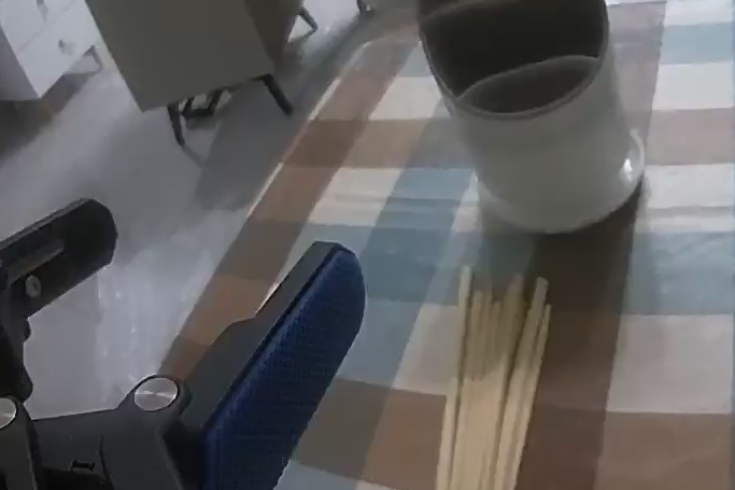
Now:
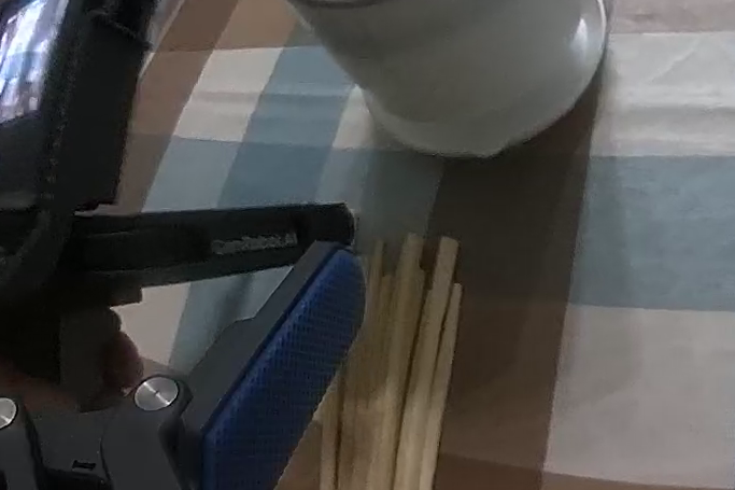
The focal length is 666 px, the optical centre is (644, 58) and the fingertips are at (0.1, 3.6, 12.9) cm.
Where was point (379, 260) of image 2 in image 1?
[490, 292]
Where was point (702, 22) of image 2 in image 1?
[703, 158]
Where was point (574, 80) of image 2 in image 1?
[624, 189]
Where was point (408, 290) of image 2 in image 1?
[514, 309]
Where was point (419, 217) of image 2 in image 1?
[520, 267]
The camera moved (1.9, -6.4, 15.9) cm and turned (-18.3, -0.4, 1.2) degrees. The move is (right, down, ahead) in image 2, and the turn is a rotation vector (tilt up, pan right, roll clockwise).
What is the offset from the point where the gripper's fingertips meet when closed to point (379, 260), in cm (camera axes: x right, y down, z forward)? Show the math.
Match in image 1: (490, 292)
Lens distortion: noticeable, but triangulation still works here
Without the rotation = (490, 292) rotated by (18.3, 0.4, -1.2) degrees = (506, 73)
Disparity in y = 73 - 260 = -187 px
Pixels from centre = 73 - 58 = 15 px
Depth = (focal length · move down - pixels from centre · move ahead) / disparity = (666 · (-6.4) - 15 · 15.9) / (-187) = (-4262.4 - 238.5) / (-187) = -4500.9 / (-187) = 24.1 cm
Right of the camera ≈ -10.5 cm
Down from the camera ≈ 8.0 cm
From the fingertips = (right, down, depth) - fingertips = (-10.5, 8.0, 24.1) - (0.1, 3.6, 12.9) = (-10.6, 4.4, 11.2) cm
Between the fingers? no
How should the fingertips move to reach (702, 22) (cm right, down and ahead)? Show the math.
Match in image 1: (703, 158)
Lens distortion: small
Without the rotation = (703, 158) rotated by (18.3, 0.4, -1.2) degrees = (708, -58)
Disparity in y = -58 - 22 = -80 px
Pixels from centre = -58 - 58 = -116 px
Depth = (focal length · move down - pixels from centre · move ahead) / disparity = (666 · (-6.4) - (-116) · 15.9) / (-80) = (-4262.4 - (-1844.4)) / (-80) = -2418 / (-80) = 30.2 cm
Right of the camera = (x - centre x) · depth / focal length = (702 - 644) · 30.2 / 666 = 2.6 cm
Down from the camera = (y - centre y) · depth / focal length = (22 - 58) · 30.2 / 666 = -1.6 cm
From the fingertips = (right, down, depth) - fingertips = (2.6, -1.6, 30.2) - (0.1, 3.6, 12.9) = (2.5, -5.2, 17.3) cm
Between the fingers? no
